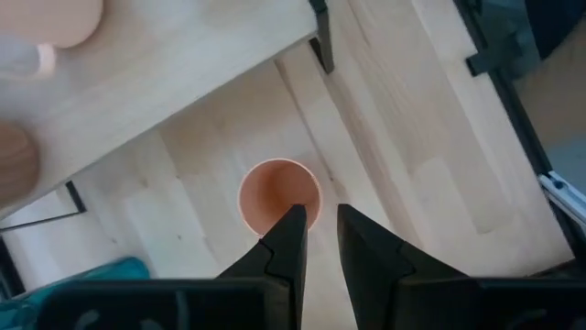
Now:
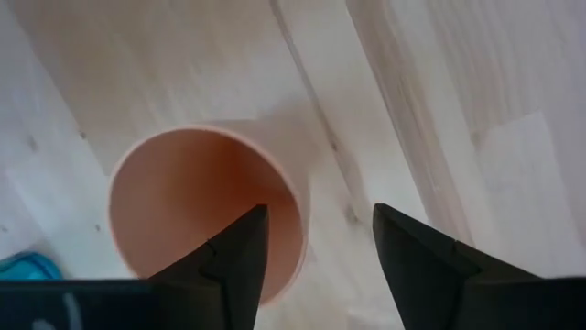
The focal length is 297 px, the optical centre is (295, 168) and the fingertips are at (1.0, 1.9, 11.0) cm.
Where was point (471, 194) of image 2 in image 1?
[411, 206]
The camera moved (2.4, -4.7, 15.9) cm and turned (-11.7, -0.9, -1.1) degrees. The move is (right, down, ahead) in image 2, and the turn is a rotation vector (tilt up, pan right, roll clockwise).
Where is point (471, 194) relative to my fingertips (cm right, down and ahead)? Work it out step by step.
Same point in image 1: (411, 206)
Lens distortion: small
With the camera's turn undone = (411, 206) rotated by (11.7, 0.9, 1.1) degrees = (416, 147)
Disparity in x = 416 - 471 = -55 px
Pixels from centre = 416 - 295 = 121 px
Depth = (focal length × move right - pixels from centre × move ahead) / disparity = (297 × 2.4 - 121 × 15.9) / (-55) = (712.8 - 1923.9) / (-55) = -1211.1 / (-55) = 22.0 cm
Right of the camera ≈ 13.2 cm
Down from the camera ≈ 2.0 cm
From the fingertips = (right, down, depth) - fingertips = (13.2, 2.0, 22.0) - (1.0, 1.9, 11.0) = (12.2, 0.1, 11.0) cm
Between the fingers? no
